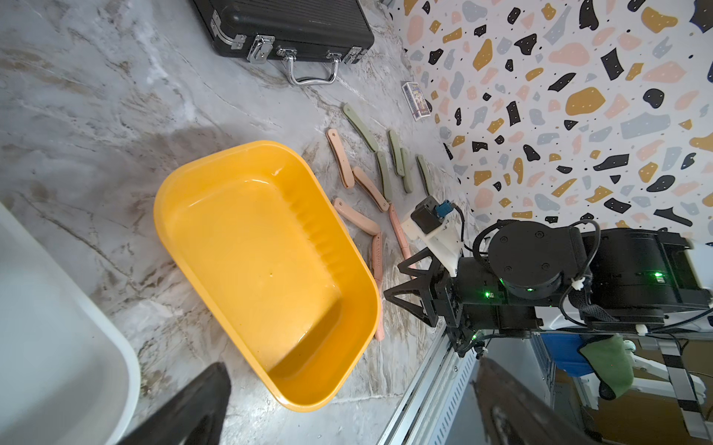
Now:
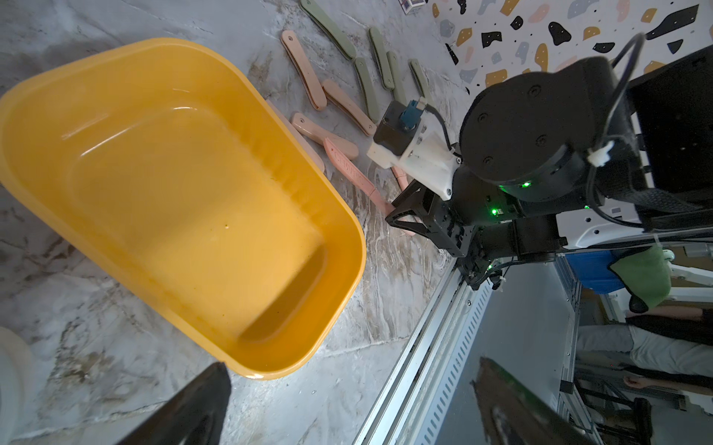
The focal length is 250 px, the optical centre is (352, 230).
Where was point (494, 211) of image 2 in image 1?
[487, 294]
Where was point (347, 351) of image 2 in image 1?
[350, 400]
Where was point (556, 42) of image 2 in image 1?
[529, 159]
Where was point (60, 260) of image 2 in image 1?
[150, 288]
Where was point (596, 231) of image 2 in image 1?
[562, 316]
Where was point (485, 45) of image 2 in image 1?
[474, 150]
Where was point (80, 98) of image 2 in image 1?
[204, 174]
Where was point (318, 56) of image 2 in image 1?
[351, 147]
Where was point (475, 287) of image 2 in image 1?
[461, 354]
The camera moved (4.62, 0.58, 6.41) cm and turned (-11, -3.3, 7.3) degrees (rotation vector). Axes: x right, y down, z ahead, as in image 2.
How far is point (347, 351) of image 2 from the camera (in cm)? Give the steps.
Match in image 1: (350, 400)
Lens distortion: small, but non-square pixels can throw off triangulation
Depth ≈ 30.4 cm
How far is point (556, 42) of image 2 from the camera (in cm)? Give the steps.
Match in image 1: (529, 159)
Lens distortion: small, but non-square pixels can throw off triangulation
Depth ≈ 50.9 cm
